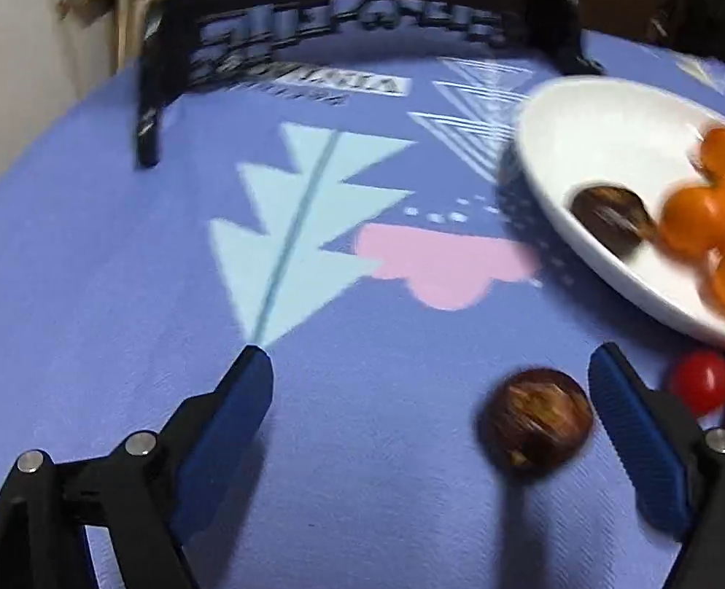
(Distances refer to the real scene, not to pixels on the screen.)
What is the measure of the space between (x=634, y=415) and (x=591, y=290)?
130 millimetres

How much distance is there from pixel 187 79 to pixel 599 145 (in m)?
0.310

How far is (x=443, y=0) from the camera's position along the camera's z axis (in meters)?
0.309

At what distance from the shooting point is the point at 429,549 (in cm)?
13.1

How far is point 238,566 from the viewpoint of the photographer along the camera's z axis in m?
0.127

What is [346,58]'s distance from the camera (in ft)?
1.157

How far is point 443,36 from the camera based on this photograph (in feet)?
1.125

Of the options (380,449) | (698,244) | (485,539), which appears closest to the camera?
(485,539)

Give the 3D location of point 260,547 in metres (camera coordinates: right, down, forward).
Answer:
(-0.037, 0.085, 0.132)

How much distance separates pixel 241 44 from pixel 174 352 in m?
0.241

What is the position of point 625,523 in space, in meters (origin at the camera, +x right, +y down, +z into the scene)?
(0.091, 0.089, 0.129)

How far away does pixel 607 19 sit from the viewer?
813 mm

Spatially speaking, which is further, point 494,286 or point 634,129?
point 634,129

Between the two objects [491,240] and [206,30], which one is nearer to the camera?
[491,240]

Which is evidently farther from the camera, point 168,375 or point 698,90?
point 698,90

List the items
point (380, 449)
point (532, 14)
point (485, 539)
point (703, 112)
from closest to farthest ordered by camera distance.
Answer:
point (485, 539) < point (380, 449) < point (703, 112) < point (532, 14)

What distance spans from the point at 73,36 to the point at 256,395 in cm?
135.1

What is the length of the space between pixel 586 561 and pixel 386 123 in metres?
0.273

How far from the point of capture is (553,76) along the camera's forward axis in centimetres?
35.6

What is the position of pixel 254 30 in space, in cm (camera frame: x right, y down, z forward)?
(-8.8, -19.2, 28.8)

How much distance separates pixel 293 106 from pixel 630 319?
25.6 centimetres

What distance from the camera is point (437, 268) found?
0.678 ft

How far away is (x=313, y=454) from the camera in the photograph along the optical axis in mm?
153
